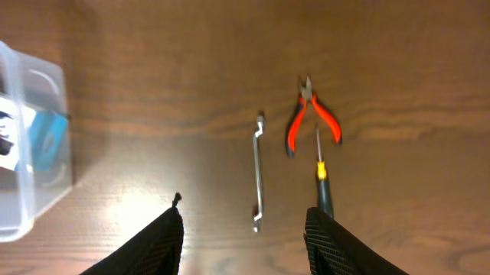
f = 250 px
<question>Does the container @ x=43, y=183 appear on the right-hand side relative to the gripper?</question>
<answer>No</answer>
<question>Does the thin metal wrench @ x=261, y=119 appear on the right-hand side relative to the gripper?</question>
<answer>Yes</answer>
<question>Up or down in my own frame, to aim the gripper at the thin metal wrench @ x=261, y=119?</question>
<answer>In gripper coordinates, pointing straight at the thin metal wrench @ x=261, y=119 requires the gripper to move down.</answer>
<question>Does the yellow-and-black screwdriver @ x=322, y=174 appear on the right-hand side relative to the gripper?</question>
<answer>Yes</answer>
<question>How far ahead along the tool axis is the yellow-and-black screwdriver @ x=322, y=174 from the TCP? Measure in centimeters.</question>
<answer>Approx. 22.4cm.</answer>
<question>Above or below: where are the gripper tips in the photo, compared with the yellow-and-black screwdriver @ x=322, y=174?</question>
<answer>The gripper tips appear below the yellow-and-black screwdriver @ x=322, y=174 in the photo.</answer>
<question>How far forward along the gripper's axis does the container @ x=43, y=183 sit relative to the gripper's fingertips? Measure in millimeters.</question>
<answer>Something like 192mm.</answer>
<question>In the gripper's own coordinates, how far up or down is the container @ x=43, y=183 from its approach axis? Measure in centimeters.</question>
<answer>The gripper's vertical error to the container @ x=43, y=183, expressed in its own frame, is 11.8cm down.</answer>
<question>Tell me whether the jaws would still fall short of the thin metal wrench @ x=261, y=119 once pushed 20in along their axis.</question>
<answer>No</answer>
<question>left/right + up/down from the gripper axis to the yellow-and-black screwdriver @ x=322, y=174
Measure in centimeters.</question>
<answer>Move the gripper 11.1cm to the right and 12.3cm down.</answer>
